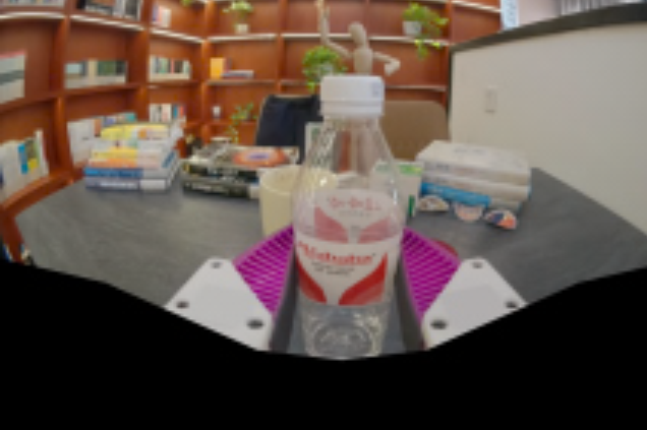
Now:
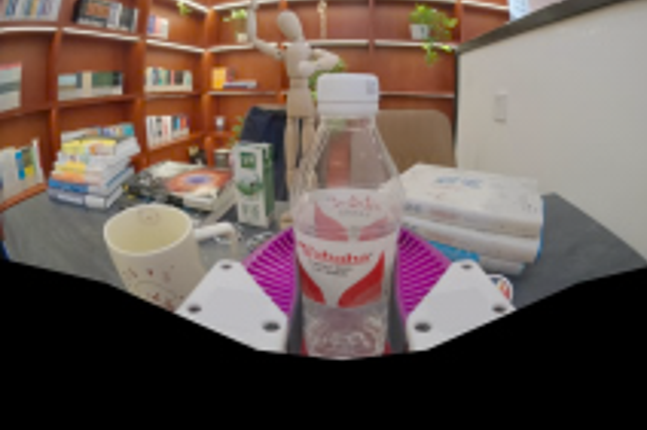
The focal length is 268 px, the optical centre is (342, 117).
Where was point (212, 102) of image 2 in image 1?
[209, 91]
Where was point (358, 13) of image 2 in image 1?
[354, 9]
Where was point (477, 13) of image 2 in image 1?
[466, 12]
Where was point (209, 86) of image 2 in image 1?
[207, 76]
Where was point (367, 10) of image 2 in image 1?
[363, 6]
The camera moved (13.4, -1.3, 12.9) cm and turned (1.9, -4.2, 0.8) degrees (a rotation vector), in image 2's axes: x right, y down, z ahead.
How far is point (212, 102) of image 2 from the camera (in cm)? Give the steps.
Same point in image 1: (209, 91)
Lens distortion: too large to triangulate
Depth by eye ≈ 245.1 cm
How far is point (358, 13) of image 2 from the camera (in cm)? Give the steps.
Same point in image 1: (354, 9)
Lens distortion: too large to triangulate
Depth by eye ≈ 229.9 cm
